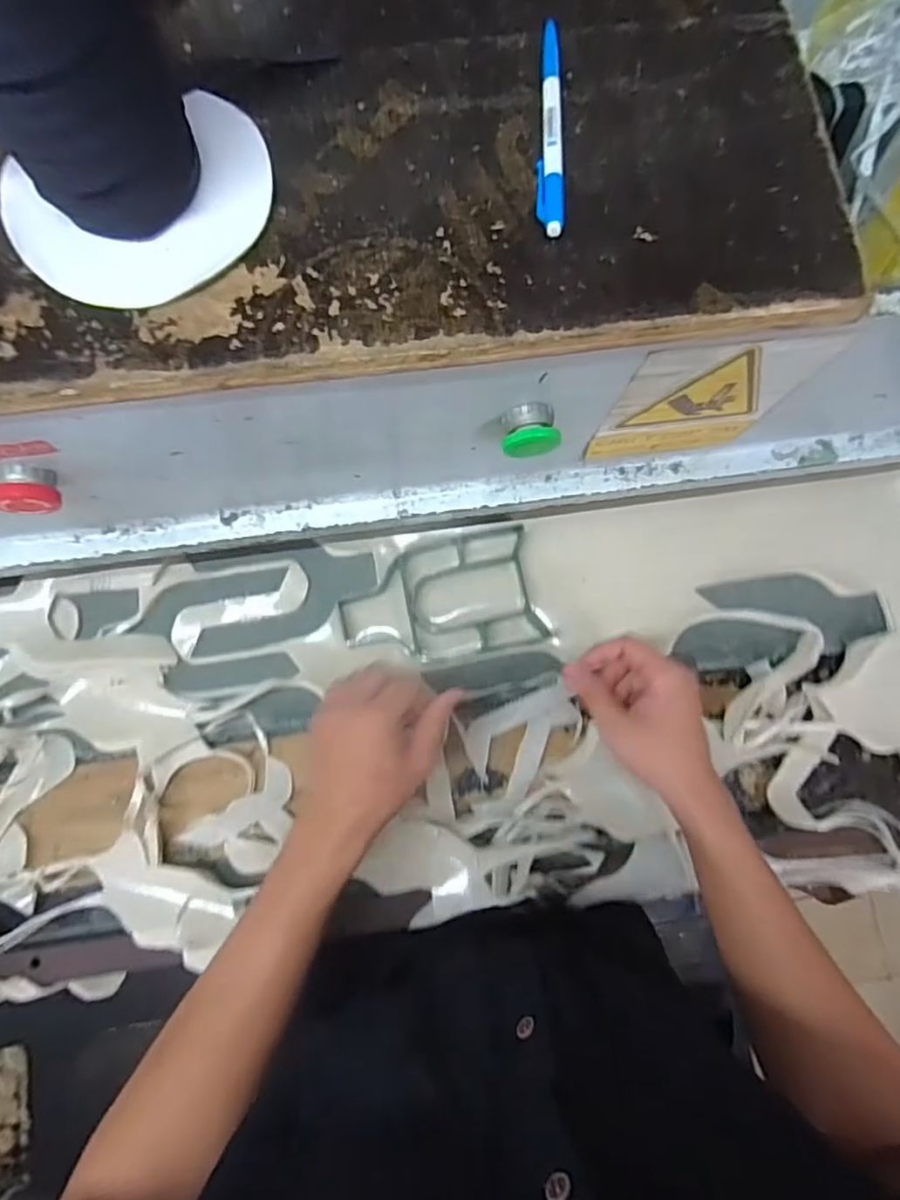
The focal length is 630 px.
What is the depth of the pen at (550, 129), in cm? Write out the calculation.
Edge pixels: (550, 19), (550, 239)
True size across the view ≈ 11.7 cm
Apparent size = 239 - 19 = 220 px
Distance from the camera = focal length × true size / apparent size = 630 × 11.7 / 220 = 33.5 cm
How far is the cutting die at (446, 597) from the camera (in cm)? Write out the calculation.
Edge pixels: (340, 616), (525, 584)
True size across the view ≈ 17.4 cm
Apparent size = √((525 - 340)² + (616 - 584)²) = 188 px
Distance from the camera = focal length × true size / apparent size = 630 × 17.4 / 188 = 58.3 cm
